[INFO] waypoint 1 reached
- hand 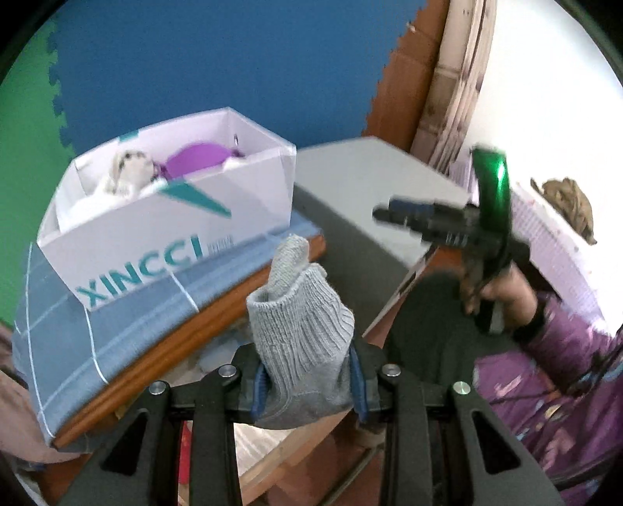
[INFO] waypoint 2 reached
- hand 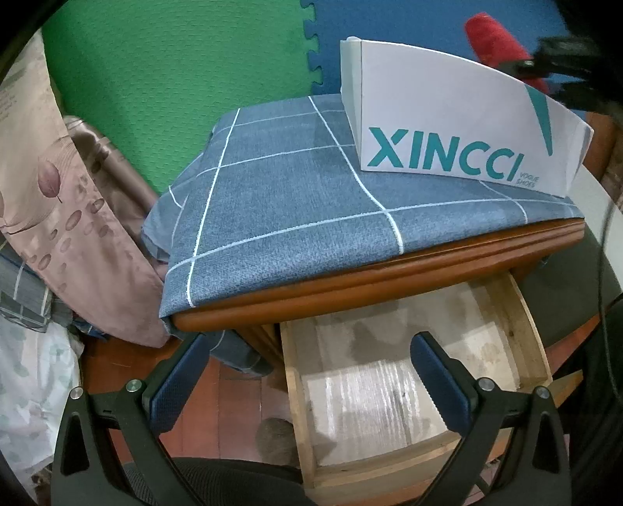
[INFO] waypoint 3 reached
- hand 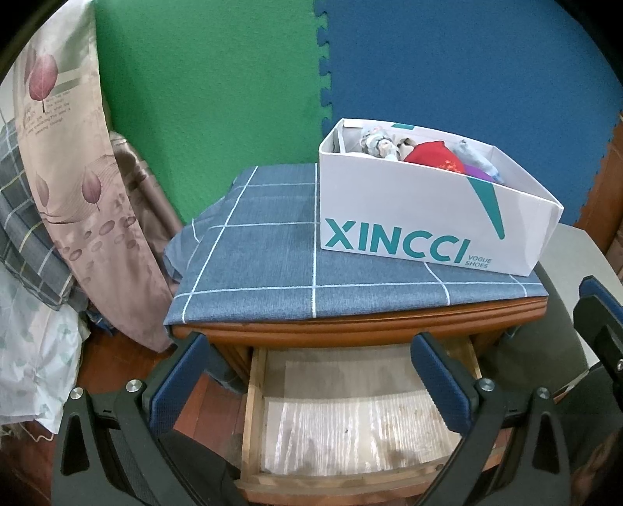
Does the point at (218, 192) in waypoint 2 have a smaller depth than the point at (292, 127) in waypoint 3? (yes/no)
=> yes
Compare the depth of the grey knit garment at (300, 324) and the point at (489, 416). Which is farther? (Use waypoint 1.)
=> the grey knit garment at (300, 324)
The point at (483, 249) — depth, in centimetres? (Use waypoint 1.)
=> 20 cm
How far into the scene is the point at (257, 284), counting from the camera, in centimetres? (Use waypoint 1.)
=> 27 cm
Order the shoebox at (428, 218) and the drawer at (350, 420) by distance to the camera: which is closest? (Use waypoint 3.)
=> the shoebox
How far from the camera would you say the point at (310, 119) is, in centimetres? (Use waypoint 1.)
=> 68 cm
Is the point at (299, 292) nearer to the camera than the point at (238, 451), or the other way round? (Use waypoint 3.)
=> the point at (299, 292)
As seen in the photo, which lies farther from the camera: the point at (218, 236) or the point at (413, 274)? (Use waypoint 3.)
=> the point at (218, 236)
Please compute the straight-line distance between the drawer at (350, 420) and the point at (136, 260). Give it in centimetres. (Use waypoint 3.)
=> 63 cm
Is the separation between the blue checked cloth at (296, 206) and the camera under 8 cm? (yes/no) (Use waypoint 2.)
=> no
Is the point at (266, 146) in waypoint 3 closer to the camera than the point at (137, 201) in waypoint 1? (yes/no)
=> no
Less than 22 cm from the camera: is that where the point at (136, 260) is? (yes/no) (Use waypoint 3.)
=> no
